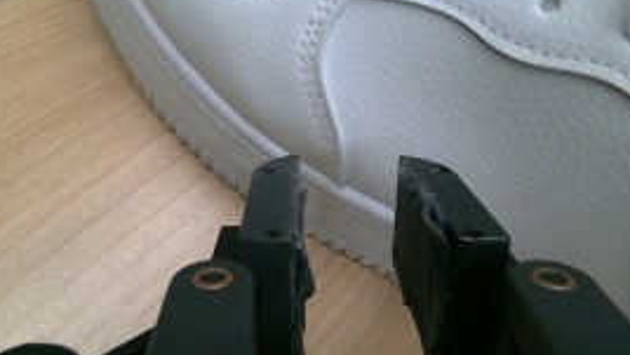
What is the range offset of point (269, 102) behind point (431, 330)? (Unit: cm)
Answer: 5.1 centimetres more distance.
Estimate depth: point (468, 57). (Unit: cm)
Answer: Approximately 11.1 centimetres.
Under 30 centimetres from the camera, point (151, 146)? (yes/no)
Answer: yes
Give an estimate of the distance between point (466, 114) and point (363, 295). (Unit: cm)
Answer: Close to 6.5 centimetres.
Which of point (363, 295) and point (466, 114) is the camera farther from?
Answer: It's point (363, 295).
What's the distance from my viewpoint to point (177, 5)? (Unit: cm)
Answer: Looks like 13.4 centimetres.
